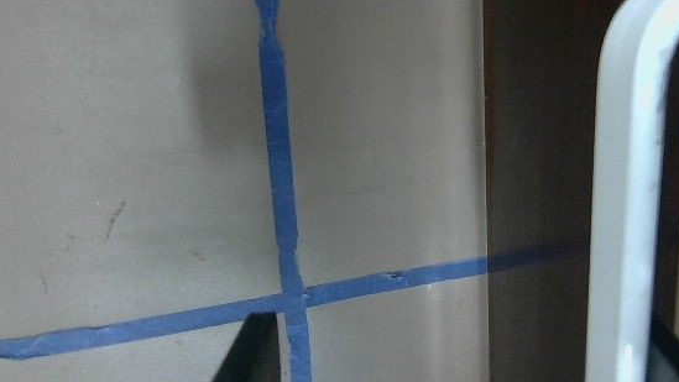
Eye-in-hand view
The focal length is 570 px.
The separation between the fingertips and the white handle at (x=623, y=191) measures 6 cm.
